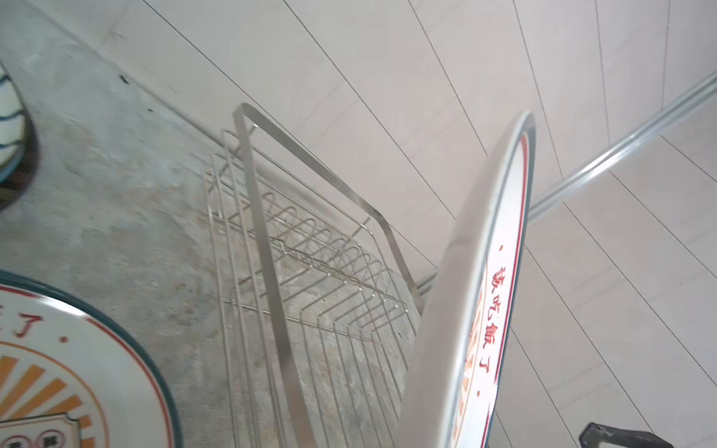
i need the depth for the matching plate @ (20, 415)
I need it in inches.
approximately 7.0 in

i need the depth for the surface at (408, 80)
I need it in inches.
approximately 23.8 in

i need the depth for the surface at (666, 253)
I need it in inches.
approximately 26.5 in

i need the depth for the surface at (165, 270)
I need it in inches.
approximately 12.9 in

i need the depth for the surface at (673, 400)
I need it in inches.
approximately 22.0 in

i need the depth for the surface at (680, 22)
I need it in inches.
approximately 25.2 in

